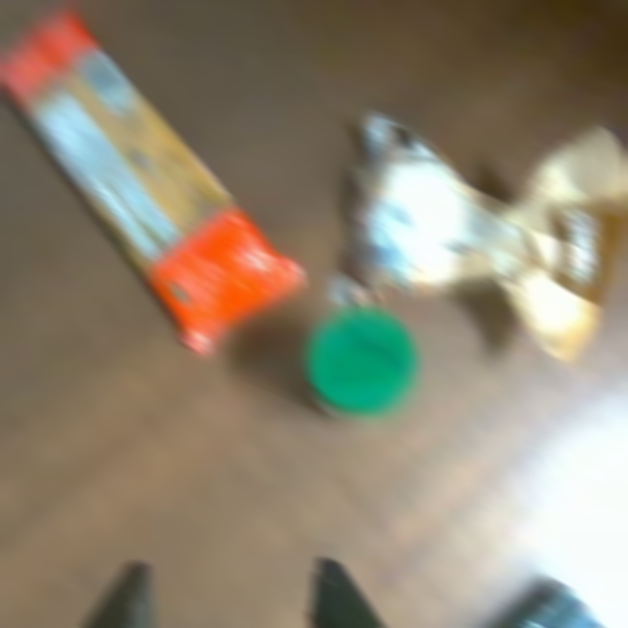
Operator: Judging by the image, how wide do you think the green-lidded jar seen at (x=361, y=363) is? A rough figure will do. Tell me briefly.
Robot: 67 mm
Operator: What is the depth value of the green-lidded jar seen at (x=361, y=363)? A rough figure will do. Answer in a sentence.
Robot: The green-lidded jar seen at (x=361, y=363) sits about 398 mm away.
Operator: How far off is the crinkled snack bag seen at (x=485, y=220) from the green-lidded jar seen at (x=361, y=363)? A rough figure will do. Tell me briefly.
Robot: Around 145 mm, point to point.
